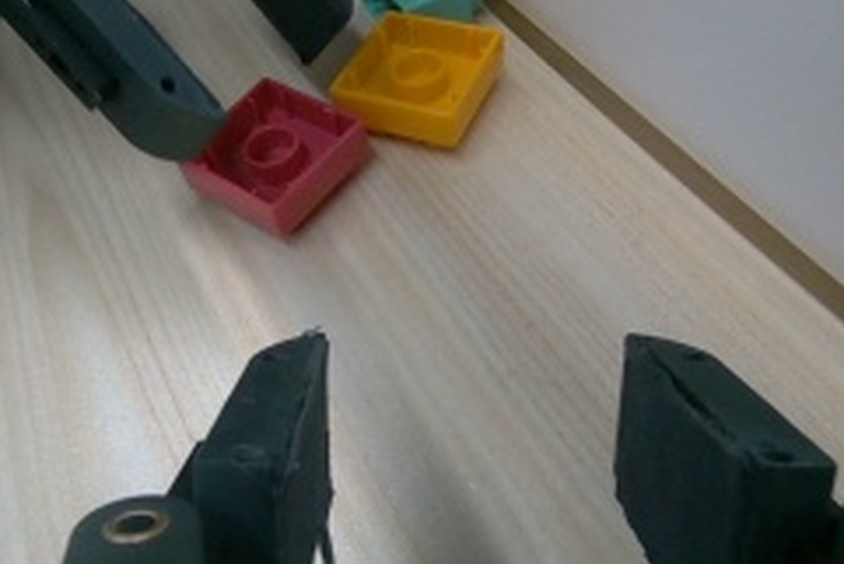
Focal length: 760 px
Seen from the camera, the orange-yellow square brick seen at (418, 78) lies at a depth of 188 millimetres.
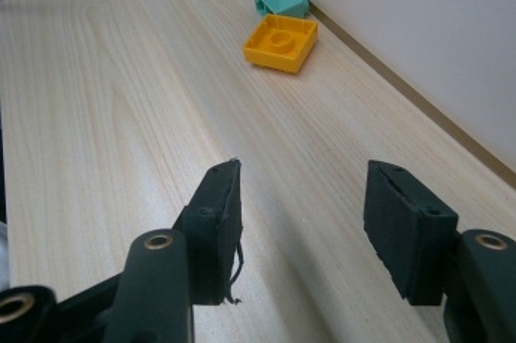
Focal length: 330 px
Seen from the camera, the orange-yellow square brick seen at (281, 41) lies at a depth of 184 millimetres.
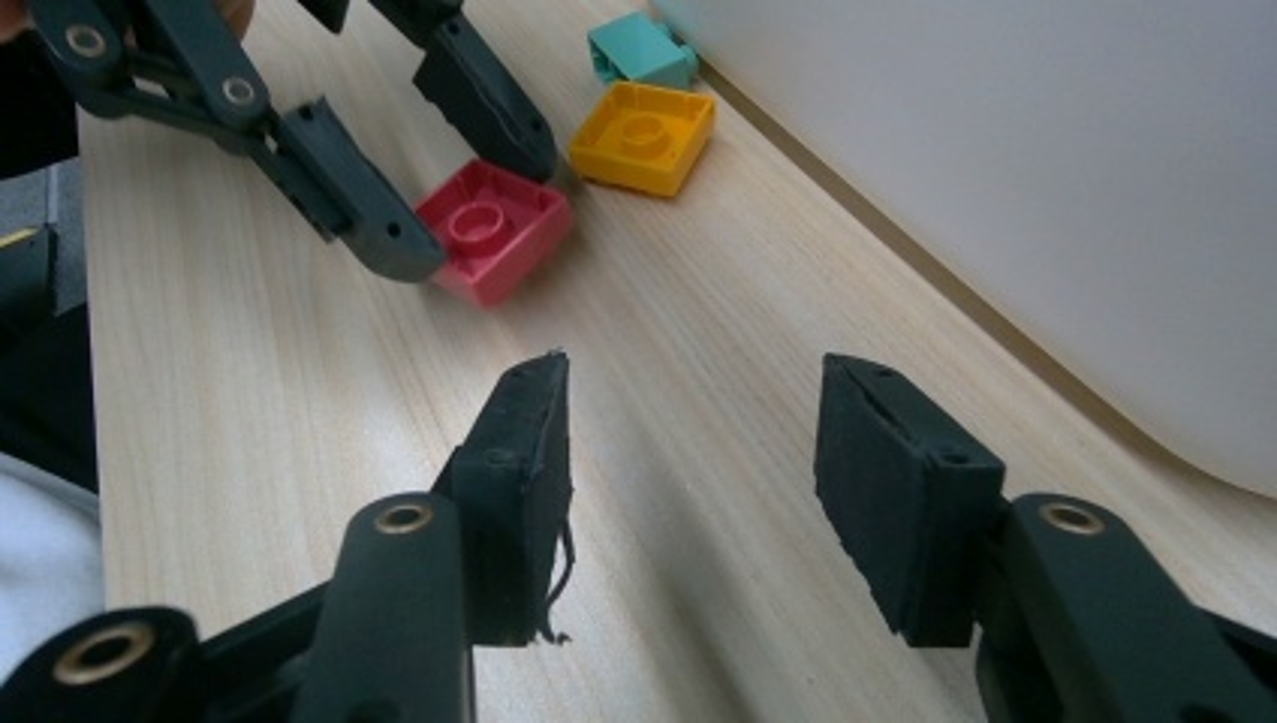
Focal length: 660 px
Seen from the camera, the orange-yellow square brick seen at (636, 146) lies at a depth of 182 millimetres.
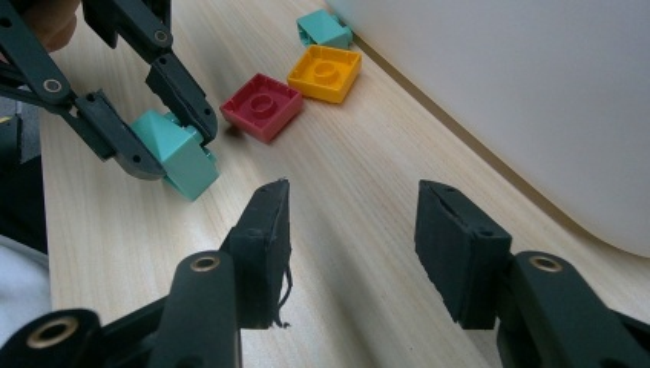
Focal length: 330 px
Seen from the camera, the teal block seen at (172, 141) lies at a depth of 142 millimetres.
